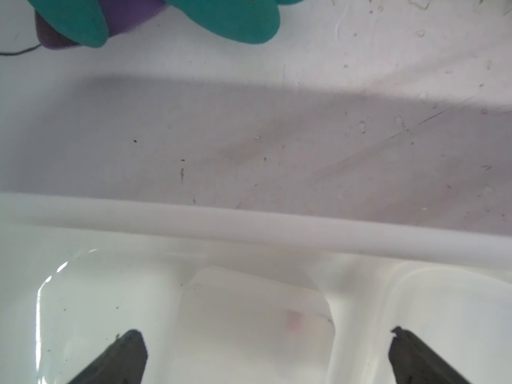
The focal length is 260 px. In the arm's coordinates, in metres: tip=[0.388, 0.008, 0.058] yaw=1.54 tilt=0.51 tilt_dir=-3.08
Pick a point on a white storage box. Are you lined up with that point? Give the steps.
White storage box: pixel (264, 303)
Spot straight below the gripper: (276, 304)
Gap right in the picture: about -0.007 m
Gap up in the picture: about 0.001 m
Picture right, in the arm's axes = (cos(yaw), sin(yaw)) = (cos(1.54), sin(1.54)) = (0.031, 1.000)
Picture up, in the arm's axes = (-sin(yaw), cos(yaw)) = (-1.000, 0.031)
Move = gap right * picture right + gap up * picture up = -0.007 * (0.031, 1.000) + 0.001 * (-1.000, 0.031) = (-0.001, -0.007) m
New position = tip + move = (0.388, 0.008) + (-0.001, -0.007) = (0.387, 0.001) m
Length of the move = sqrt((-0.001)^2 + (-0.007)^2) = 0.007 m
Lined up (within 0.02 m)? 0.007 < 0.02, so yes
